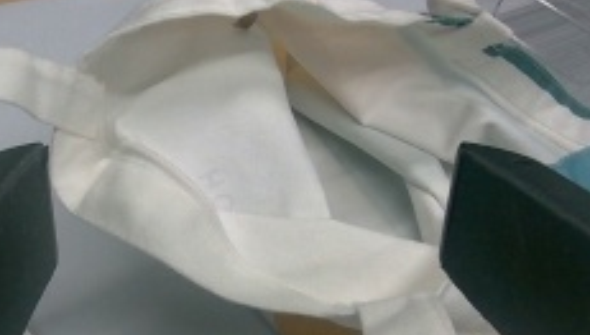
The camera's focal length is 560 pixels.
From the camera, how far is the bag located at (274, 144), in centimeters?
Looks like 23.4 centimeters.
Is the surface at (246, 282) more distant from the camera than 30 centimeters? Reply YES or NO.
NO.
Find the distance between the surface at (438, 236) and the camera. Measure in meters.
It's 0.298 meters away.
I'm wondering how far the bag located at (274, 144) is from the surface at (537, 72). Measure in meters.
I'd say 0.187 meters.
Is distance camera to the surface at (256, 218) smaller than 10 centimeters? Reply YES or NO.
NO.
